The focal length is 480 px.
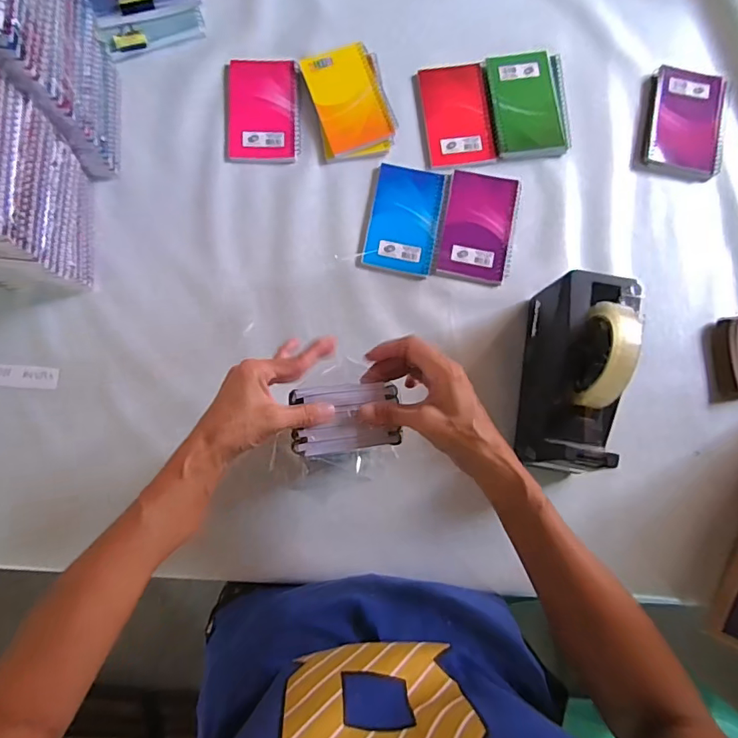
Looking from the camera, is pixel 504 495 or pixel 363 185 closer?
pixel 504 495

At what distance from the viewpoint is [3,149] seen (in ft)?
1.205

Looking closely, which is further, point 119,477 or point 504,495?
point 119,477

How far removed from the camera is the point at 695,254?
65.2 centimetres

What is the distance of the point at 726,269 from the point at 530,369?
293 mm

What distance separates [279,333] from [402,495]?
237 mm

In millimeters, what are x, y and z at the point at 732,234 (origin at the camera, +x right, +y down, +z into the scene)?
(449, -165, 668)

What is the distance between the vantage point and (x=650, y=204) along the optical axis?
653mm

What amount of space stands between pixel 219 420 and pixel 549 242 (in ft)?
1.544

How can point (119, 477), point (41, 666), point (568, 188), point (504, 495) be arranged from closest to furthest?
1. point (41, 666)
2. point (504, 495)
3. point (119, 477)
4. point (568, 188)

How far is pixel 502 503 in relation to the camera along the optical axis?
39.4 cm

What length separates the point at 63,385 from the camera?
1.687 ft

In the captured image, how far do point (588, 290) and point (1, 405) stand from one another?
0.653 m

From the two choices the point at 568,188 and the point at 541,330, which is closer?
the point at 541,330

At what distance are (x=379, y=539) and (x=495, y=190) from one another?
1.465 feet

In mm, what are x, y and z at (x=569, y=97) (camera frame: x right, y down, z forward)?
(251, -348, 672)

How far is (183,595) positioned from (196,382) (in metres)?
1.014

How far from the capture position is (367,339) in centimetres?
58.0

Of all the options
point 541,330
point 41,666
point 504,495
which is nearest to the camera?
point 41,666

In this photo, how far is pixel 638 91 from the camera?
0.673 meters

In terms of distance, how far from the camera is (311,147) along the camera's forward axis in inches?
23.67

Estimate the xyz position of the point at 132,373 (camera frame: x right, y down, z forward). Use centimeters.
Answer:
(-27.5, 0.6, 52.2)

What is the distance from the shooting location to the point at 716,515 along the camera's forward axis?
0.589m
